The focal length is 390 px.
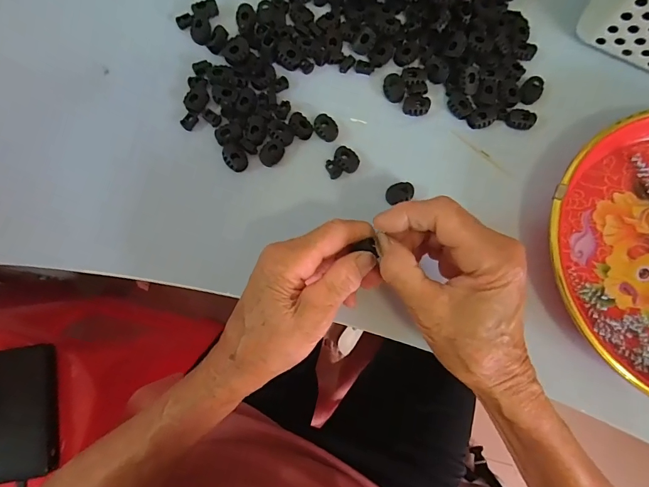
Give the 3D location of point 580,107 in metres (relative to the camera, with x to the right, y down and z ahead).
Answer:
(0.207, -0.110, 0.312)

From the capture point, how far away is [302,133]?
0.309 meters

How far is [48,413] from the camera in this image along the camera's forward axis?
0.500m

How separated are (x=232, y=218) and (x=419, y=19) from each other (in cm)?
22.6

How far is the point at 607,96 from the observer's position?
1.027 ft

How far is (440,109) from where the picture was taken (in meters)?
0.321

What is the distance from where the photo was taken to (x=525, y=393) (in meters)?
0.215

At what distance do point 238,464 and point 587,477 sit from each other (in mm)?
253

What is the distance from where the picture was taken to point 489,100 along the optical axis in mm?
316

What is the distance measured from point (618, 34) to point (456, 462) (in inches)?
16.93

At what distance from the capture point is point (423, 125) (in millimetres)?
320

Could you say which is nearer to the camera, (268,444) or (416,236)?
(416,236)

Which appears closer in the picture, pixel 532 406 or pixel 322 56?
pixel 532 406

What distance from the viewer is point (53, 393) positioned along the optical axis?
504 mm

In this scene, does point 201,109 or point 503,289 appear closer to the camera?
point 503,289

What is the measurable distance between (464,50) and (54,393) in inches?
24.18

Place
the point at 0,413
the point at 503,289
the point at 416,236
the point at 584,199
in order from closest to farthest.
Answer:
the point at 503,289, the point at 416,236, the point at 584,199, the point at 0,413

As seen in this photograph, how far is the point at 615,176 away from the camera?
12.06 inches

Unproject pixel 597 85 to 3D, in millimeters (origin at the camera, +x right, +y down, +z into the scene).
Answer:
(223, -130, 315)

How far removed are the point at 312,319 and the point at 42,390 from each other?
0.475m

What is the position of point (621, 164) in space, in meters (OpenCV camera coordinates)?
(0.237, -0.063, 0.308)

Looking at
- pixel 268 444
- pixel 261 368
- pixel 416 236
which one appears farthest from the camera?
pixel 268 444

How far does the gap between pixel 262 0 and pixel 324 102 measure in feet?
0.344
